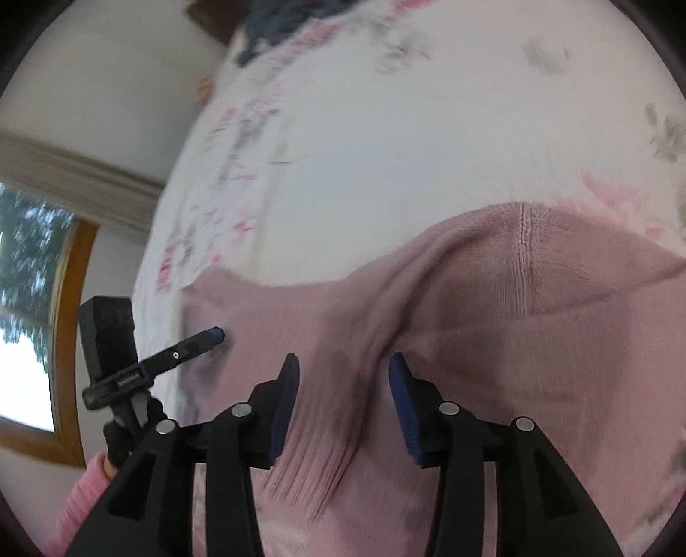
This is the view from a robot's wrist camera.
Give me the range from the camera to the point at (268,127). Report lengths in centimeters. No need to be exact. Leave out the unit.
34
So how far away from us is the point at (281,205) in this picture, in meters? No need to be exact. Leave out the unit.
0.26
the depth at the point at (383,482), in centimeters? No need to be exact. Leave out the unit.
12
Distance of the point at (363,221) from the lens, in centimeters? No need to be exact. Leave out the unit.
18
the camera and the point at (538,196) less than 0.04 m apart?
Nope.
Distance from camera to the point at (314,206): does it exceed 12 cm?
Yep.
